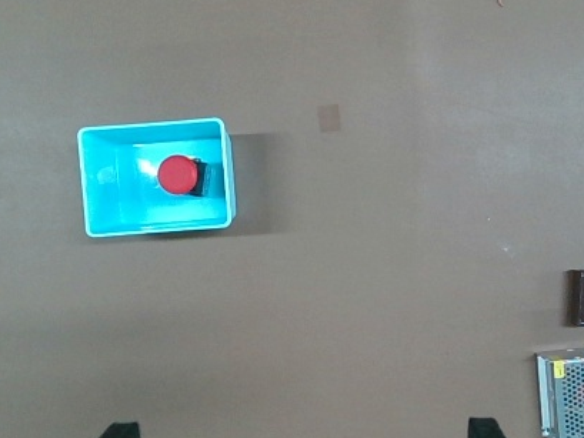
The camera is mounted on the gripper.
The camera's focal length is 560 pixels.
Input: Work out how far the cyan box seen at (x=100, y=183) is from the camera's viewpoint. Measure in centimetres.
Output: 59.0 cm from the camera.
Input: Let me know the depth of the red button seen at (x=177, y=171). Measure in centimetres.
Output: 54.9 cm from the camera.
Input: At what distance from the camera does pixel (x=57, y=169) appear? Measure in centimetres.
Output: Somewhere near 63.6 cm.
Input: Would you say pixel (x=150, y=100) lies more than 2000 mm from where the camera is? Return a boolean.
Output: False
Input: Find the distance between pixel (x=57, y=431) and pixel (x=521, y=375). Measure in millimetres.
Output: Around 528 mm, point to point.
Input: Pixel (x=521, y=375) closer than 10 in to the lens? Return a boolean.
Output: False
